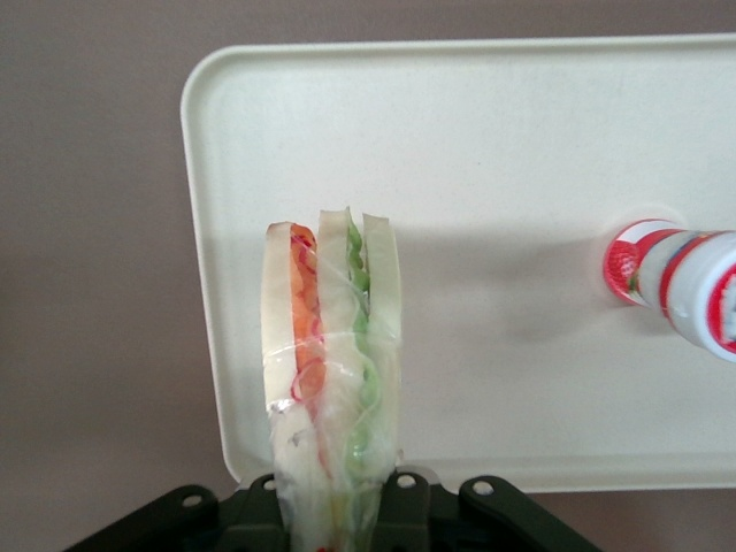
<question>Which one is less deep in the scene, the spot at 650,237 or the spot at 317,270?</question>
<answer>the spot at 317,270</answer>
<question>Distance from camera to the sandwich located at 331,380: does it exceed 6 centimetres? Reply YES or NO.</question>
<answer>YES</answer>
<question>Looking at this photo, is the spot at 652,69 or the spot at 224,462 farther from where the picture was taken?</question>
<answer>the spot at 224,462</answer>
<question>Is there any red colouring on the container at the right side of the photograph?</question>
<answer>Yes, the container has red colouring on it.</answer>
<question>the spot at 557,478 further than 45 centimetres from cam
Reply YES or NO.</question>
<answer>NO</answer>
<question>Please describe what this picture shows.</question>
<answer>The picture shows a black gripper at a plastic-wrapped sandwich above a pale tray, with a red and white container standing to the right.</answer>
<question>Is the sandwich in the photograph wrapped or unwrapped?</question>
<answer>The sandwich is wrapped in clear plastic.</answer>
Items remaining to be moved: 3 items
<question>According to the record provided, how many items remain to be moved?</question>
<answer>There are 3 items remaining to be moved.</answer>
